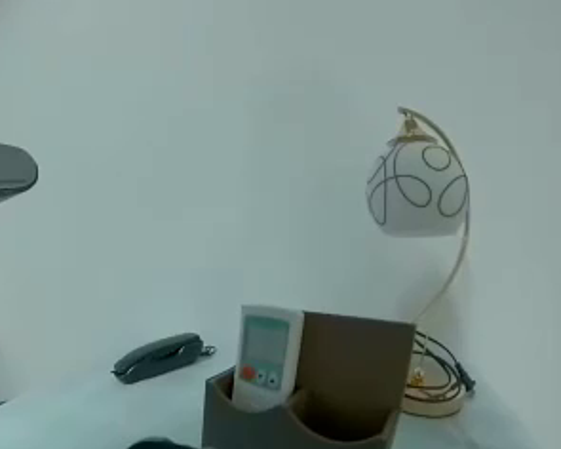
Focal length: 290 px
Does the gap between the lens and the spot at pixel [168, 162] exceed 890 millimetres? No.
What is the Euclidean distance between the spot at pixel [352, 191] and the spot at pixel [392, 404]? Just about 453 millimetres.
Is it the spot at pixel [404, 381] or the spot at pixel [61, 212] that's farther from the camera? The spot at pixel [61, 212] is deeper.
